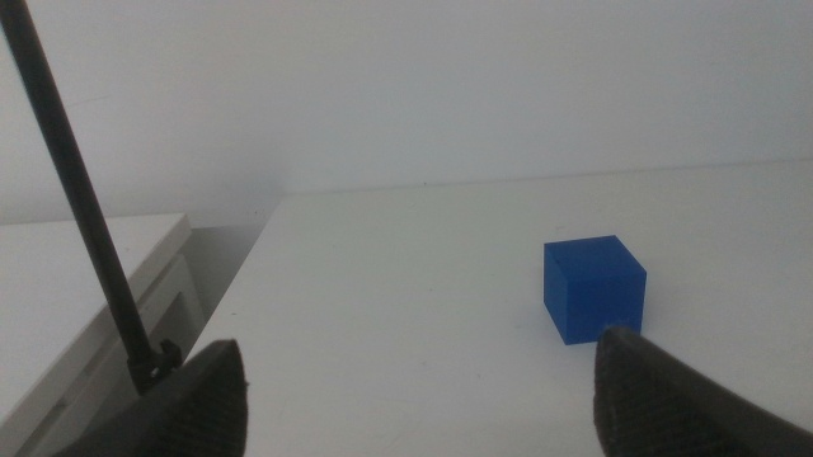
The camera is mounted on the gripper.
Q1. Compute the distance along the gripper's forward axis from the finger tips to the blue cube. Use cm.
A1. Approx. 22.6cm.

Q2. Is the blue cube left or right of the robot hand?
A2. Right.

